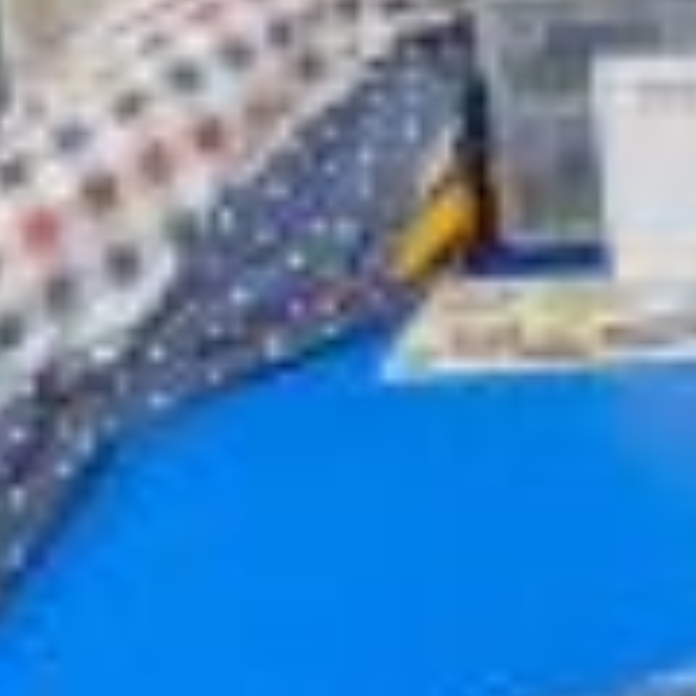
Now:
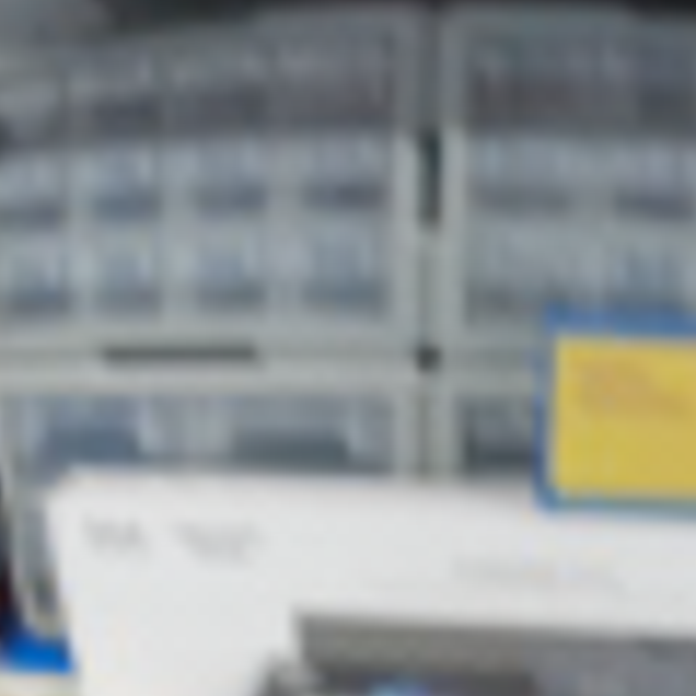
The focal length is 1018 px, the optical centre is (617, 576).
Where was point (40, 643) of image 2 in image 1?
[524, 255]
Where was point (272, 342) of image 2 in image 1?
out of view
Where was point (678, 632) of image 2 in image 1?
out of view
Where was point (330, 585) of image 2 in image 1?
out of view
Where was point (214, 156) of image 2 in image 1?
out of view
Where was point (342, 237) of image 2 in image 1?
out of view
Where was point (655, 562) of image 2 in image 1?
out of view
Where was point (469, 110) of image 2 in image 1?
out of view
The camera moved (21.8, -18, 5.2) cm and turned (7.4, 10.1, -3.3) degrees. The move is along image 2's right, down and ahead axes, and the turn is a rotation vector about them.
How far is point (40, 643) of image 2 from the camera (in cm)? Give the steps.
In image 1: (524, 255)
Lens distortion: too large to triangulate
Estimated depth ≈ 61.3 cm
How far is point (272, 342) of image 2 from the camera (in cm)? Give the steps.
In image 1: out of view, so can't triangulate
Estimated depth ≈ 52.6 cm
